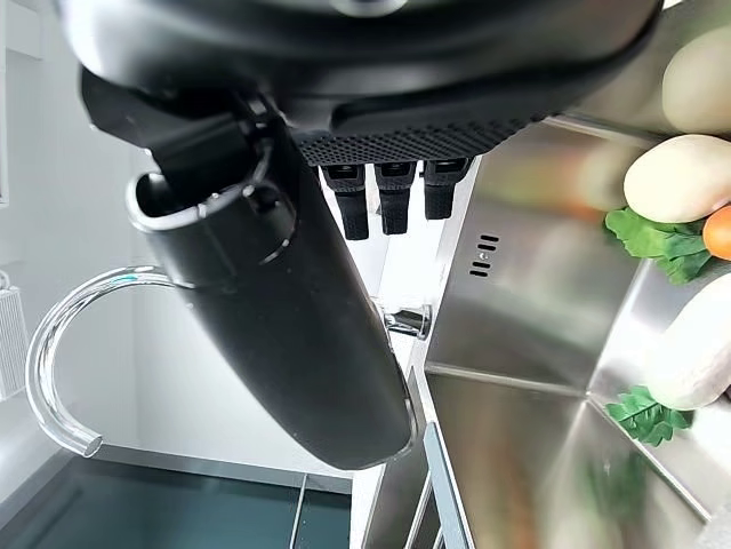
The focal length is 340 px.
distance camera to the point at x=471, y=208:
35.3 centimetres
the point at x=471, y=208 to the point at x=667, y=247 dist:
17.2 centimetres
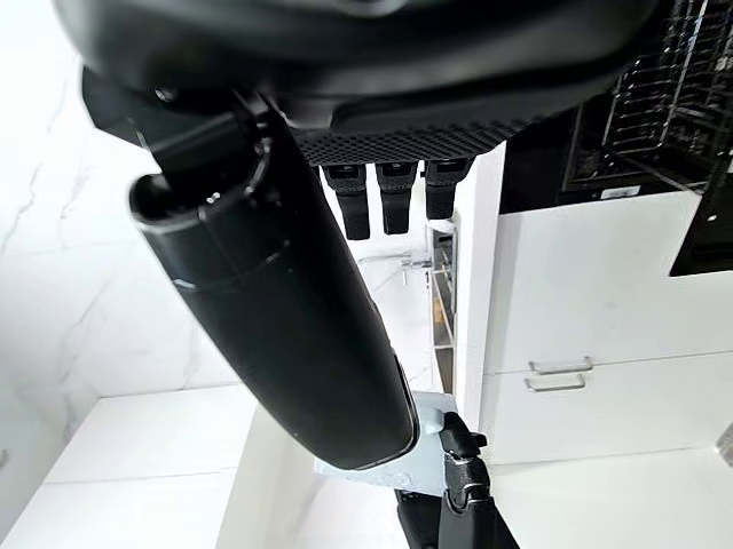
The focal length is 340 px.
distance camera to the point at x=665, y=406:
87.4 centimetres
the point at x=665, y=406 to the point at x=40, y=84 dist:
175.1 centimetres
